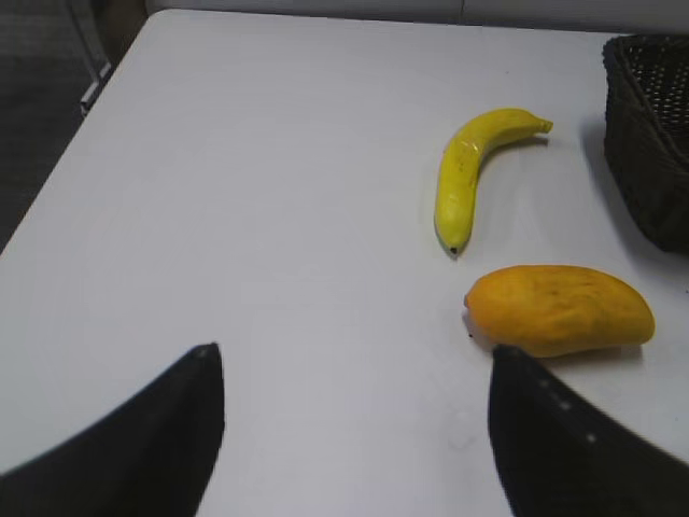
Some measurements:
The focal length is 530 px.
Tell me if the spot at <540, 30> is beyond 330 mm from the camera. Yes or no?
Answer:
yes
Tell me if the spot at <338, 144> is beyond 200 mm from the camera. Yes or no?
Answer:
yes
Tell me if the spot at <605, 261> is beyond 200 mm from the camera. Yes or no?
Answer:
yes
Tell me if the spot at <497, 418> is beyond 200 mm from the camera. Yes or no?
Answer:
no
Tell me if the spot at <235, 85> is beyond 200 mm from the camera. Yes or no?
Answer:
yes
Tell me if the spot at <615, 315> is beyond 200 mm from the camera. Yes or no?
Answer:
yes
